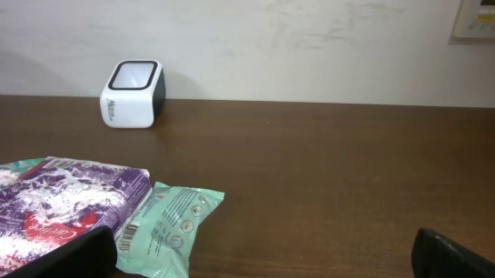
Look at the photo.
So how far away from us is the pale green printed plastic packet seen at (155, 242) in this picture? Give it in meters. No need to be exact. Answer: 0.26 meters or so.
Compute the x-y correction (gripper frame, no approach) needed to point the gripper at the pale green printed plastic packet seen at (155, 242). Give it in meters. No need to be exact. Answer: To center the pale green printed plastic packet seen at (155, 242) on the tool axis, the gripper moves 0.09 meters to the left and 0.12 meters down.
